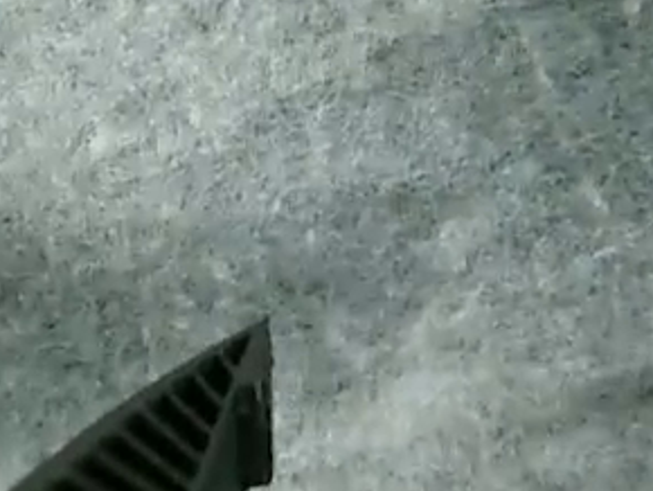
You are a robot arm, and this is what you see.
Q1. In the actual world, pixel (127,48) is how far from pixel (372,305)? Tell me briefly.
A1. Estimated: 6.4 cm.

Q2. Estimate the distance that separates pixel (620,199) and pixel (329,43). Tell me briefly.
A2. ~5.7 cm

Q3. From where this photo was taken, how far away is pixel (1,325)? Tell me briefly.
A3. About 18.8 cm.

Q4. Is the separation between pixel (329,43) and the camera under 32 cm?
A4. yes

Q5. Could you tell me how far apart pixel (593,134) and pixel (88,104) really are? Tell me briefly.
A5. About 9.0 cm, straight-line.

